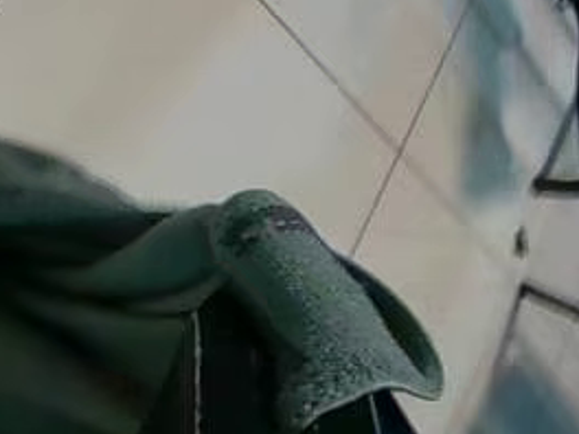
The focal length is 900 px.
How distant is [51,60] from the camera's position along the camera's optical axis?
2.560ft

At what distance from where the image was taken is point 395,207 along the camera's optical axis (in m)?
1.134

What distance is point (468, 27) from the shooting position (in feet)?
3.988

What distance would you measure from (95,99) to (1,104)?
96mm

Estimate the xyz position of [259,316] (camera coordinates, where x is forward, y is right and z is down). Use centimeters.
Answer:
(9.1, -0.3, 1.0)

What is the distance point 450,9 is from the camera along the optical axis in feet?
3.889

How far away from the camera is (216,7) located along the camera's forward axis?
0.903 meters

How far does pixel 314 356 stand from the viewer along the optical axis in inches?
3.34

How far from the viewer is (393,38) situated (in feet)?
3.625

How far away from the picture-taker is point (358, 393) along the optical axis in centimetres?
8.2

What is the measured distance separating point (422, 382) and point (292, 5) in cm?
92.1

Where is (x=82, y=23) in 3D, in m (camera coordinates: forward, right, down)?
(0.798, -0.192, -0.180)

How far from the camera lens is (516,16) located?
1295 mm

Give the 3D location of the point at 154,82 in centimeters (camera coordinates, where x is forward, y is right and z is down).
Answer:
(85.8, -13.4, -13.4)
